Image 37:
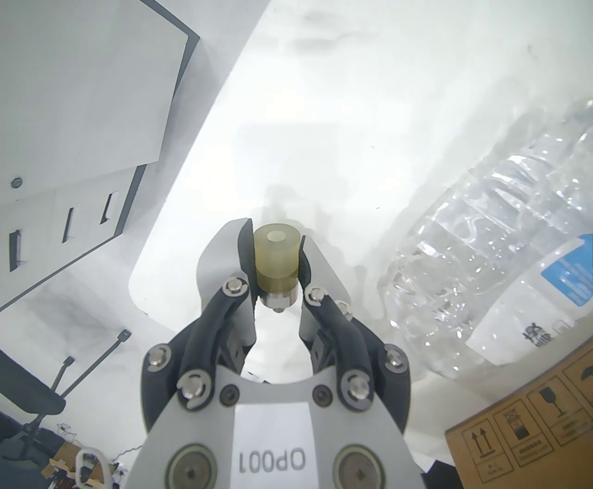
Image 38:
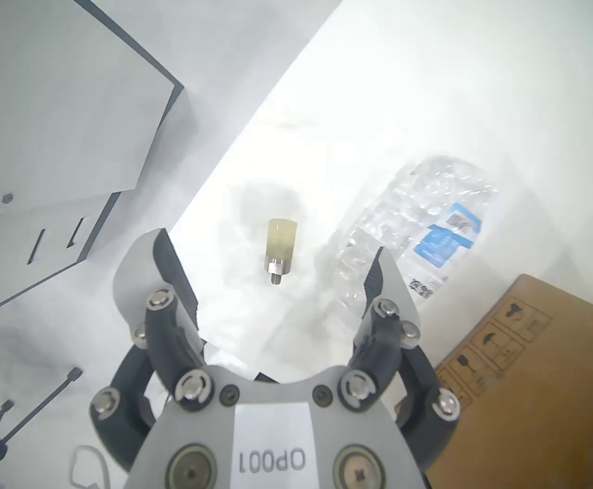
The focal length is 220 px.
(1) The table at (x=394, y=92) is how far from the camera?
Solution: Close to 18.0 cm.
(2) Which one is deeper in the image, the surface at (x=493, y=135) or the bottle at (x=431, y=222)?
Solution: I'd go with the surface at (x=493, y=135).
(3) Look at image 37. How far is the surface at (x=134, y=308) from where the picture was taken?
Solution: Maybe 106.0 cm.
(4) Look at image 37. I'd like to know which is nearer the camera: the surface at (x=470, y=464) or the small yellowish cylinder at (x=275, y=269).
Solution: The small yellowish cylinder at (x=275, y=269) is nearer the lens.
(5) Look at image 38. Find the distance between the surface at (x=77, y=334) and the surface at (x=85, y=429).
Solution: Straight line: 71.5 cm.
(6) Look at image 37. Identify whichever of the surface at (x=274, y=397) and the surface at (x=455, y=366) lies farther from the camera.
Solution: The surface at (x=455, y=366) is deeper.
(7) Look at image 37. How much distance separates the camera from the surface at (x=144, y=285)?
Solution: Depth: 17.1 cm.
